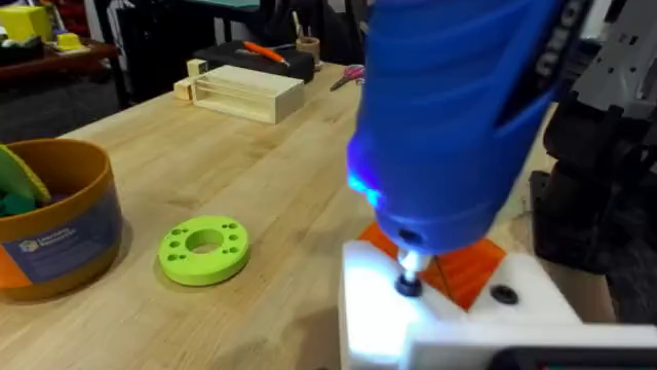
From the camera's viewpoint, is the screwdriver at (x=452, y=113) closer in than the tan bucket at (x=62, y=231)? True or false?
true
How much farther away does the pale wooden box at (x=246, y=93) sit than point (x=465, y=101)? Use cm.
about 58.6 cm
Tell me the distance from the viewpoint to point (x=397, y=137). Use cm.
about 10.3 cm
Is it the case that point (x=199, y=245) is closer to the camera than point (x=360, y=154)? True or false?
false
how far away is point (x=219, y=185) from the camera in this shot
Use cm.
about 49.8 cm
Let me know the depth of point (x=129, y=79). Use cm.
about 240.2 cm
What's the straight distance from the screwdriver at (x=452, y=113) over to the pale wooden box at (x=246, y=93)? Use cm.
about 62.9 cm
